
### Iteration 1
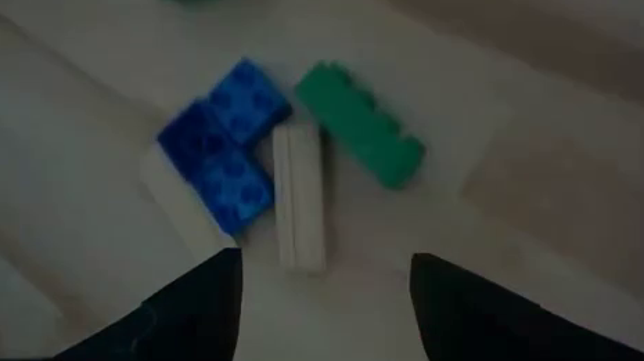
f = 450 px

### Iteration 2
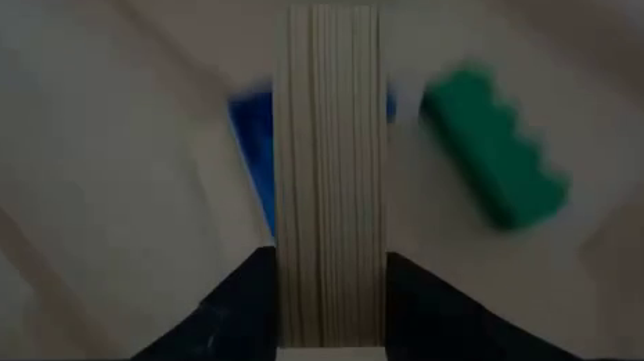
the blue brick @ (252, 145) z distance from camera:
19 centimetres
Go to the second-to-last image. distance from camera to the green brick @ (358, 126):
20 centimetres
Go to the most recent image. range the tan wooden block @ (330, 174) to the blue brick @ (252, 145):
10 centimetres

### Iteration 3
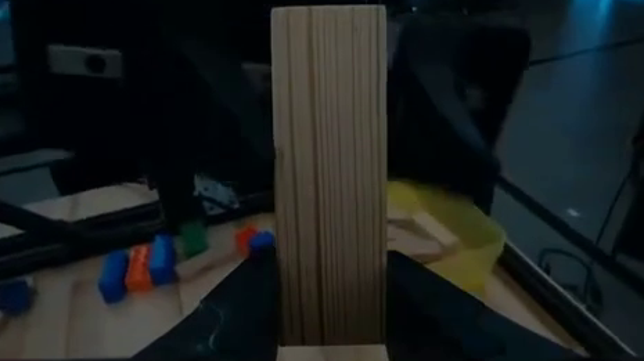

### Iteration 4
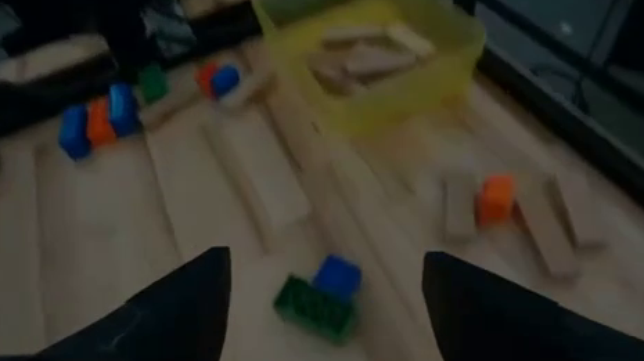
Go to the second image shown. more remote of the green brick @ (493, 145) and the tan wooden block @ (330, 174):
The green brick
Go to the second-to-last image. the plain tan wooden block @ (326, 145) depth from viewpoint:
9 centimetres
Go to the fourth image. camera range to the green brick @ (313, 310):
36 centimetres
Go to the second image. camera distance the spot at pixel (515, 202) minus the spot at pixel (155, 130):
-5 centimetres
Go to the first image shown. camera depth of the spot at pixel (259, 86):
22 centimetres
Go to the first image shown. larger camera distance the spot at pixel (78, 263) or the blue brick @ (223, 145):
The spot at pixel (78, 263)
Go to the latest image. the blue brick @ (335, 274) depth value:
38 centimetres
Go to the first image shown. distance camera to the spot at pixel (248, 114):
22 centimetres
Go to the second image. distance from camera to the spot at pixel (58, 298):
21 centimetres
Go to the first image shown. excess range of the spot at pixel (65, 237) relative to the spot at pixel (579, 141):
6 centimetres
